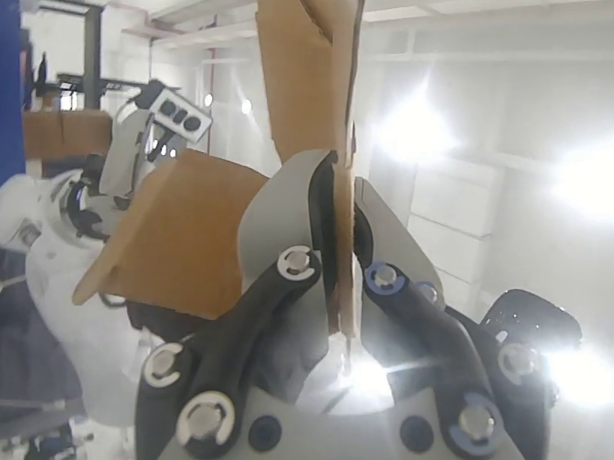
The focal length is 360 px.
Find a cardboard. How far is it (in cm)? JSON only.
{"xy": [52, 135], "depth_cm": 65.5}
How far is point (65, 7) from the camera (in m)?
1.552
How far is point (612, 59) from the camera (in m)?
4.255
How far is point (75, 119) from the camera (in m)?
0.678
